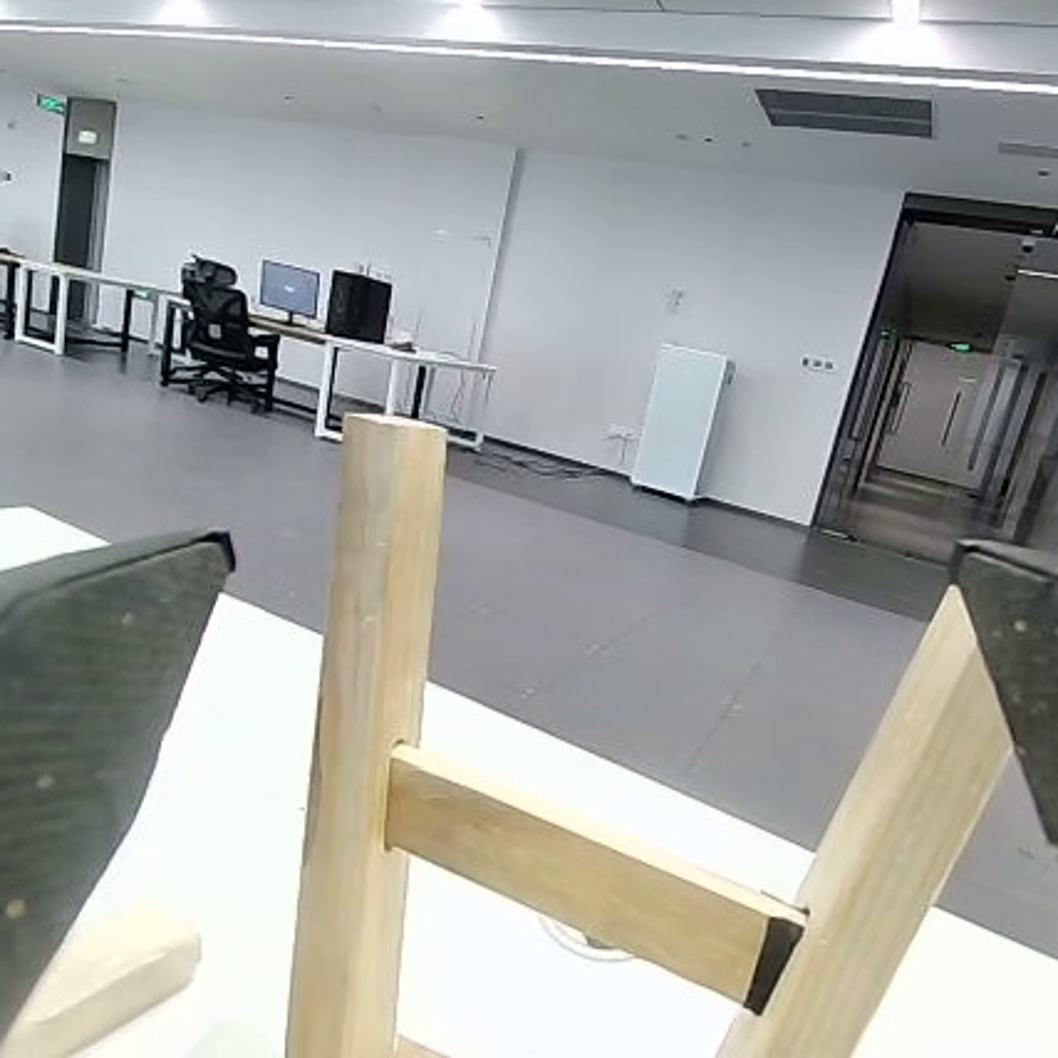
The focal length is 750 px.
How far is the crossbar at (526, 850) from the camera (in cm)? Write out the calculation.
Physical size ≈ 10.5 cm
Edges: (386, 788), (783, 964)
Apparent size = √((783 − 386)² + (964 − 788)²) = 434 px
Depth = focal length × physical size / apparent size = 750 × 10.5 / 434 = 18.1 cm
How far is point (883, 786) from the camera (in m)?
0.158
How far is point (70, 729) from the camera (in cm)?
6.5
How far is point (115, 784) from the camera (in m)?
0.073
